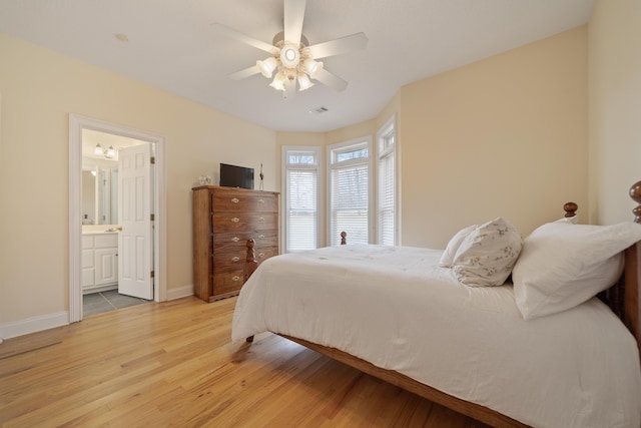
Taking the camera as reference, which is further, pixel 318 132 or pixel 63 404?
pixel 318 132

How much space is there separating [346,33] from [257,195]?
2296 mm

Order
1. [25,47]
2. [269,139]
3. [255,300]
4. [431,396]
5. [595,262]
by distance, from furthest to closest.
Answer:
[269,139], [25,47], [255,300], [431,396], [595,262]

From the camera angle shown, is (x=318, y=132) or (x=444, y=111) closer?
(x=444, y=111)

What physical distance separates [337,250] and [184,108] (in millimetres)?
2896

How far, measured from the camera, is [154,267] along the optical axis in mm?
3094

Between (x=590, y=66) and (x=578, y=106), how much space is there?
30 centimetres

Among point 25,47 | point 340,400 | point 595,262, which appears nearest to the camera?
point 595,262

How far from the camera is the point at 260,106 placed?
3541 mm

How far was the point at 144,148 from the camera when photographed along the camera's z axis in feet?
10.3

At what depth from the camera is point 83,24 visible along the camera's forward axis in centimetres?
200

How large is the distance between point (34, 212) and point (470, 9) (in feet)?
13.7

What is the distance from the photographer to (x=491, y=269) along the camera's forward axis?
1.18m

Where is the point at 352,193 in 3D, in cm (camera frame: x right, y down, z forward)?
(57, -36, 432)

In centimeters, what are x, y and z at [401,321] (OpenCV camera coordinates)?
(41, 55, 122)

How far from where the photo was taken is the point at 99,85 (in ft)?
8.55

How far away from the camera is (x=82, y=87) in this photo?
98.5 inches

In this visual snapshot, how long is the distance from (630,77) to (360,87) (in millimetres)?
2244

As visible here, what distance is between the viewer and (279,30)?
6.78 ft

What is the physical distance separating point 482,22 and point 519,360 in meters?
2.47

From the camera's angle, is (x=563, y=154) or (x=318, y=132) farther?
(x=318, y=132)

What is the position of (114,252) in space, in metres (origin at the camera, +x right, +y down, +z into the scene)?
(-3.24, 0.60, 3.76)

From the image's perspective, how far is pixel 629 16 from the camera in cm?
134
